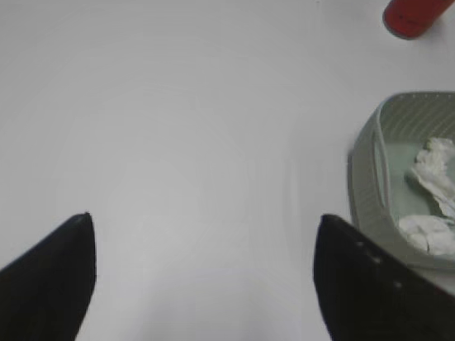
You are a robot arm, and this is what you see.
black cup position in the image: Not in frame
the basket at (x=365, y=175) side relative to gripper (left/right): Right
